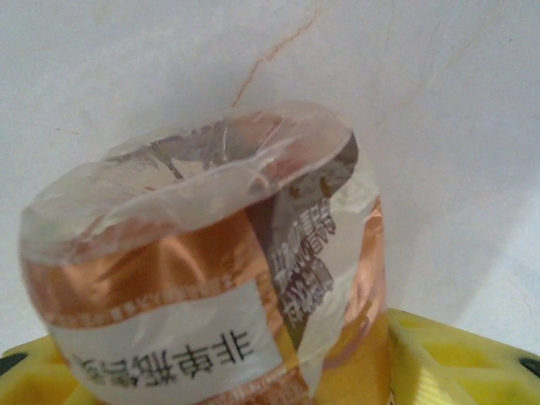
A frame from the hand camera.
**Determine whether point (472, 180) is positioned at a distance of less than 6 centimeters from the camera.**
no

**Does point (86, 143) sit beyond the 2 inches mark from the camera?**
yes

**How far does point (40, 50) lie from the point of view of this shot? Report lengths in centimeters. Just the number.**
8.5

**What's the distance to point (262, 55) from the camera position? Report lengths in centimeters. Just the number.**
9.2

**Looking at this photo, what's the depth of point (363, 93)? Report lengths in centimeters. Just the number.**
9.9

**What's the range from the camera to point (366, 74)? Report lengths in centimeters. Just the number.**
9.8

